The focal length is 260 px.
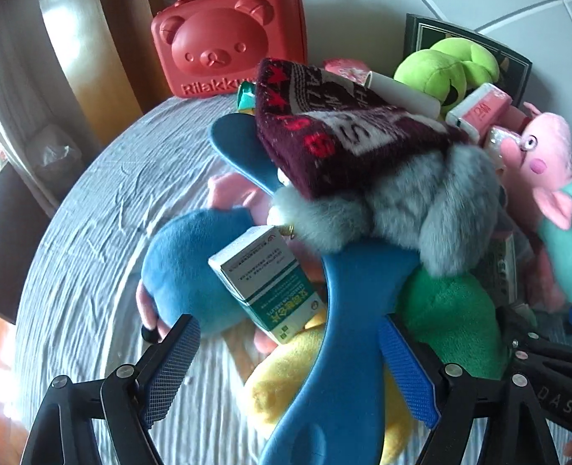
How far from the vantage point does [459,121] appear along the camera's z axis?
23.7 centimetres

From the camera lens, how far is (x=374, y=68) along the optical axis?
0.51m

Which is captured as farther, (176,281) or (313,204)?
(176,281)

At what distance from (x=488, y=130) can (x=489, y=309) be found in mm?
250

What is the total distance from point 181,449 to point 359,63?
0.60 m

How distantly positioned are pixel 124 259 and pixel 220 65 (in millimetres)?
366

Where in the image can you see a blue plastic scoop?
[336, 358]

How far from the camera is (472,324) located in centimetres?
10.6

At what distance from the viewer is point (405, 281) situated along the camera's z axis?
12.8 centimetres

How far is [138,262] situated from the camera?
0.25 metres

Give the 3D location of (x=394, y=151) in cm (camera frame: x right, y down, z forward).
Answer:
(5.5, -4.2, 11.9)

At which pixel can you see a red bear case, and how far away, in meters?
(227,40), 0.345 meters

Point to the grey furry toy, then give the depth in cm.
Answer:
[411,211], 12.1 cm

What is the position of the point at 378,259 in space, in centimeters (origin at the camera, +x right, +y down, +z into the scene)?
(5.0, 1.4, 13.2)

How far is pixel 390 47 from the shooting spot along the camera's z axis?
456 mm

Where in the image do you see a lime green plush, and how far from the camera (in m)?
(441, 69), 0.236 m

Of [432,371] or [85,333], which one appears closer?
[432,371]

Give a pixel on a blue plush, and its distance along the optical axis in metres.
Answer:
[185, 266], 0.152 metres

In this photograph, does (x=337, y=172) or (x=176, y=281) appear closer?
(x=337, y=172)

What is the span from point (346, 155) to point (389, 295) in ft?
0.24

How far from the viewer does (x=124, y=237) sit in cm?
28.3

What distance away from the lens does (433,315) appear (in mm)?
117

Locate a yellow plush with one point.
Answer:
[277,387]
